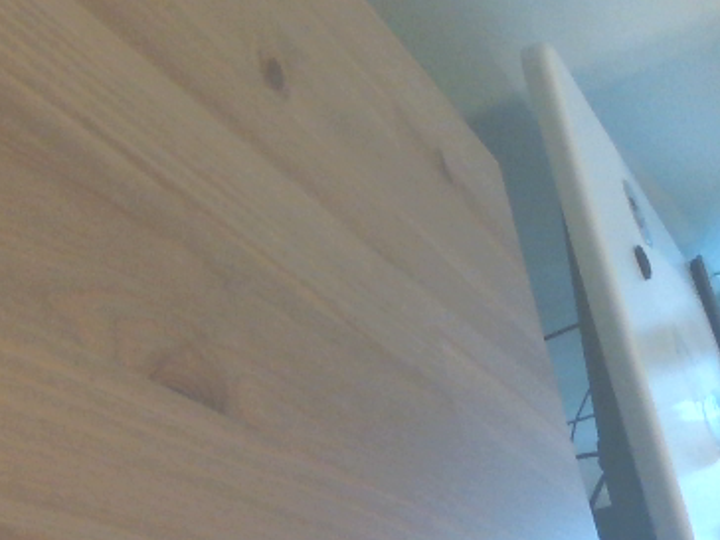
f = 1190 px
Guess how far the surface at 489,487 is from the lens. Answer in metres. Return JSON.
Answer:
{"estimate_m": 0.487}
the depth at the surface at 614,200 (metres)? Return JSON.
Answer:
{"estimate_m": 1.020}
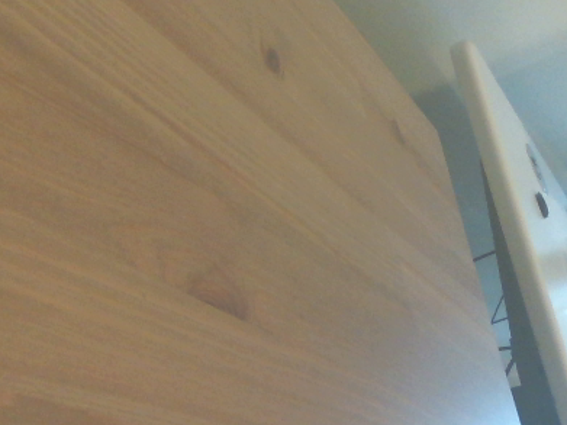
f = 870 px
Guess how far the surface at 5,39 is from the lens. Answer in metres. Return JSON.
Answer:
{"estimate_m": 0.237}
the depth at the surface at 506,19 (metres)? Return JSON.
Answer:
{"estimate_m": 0.968}
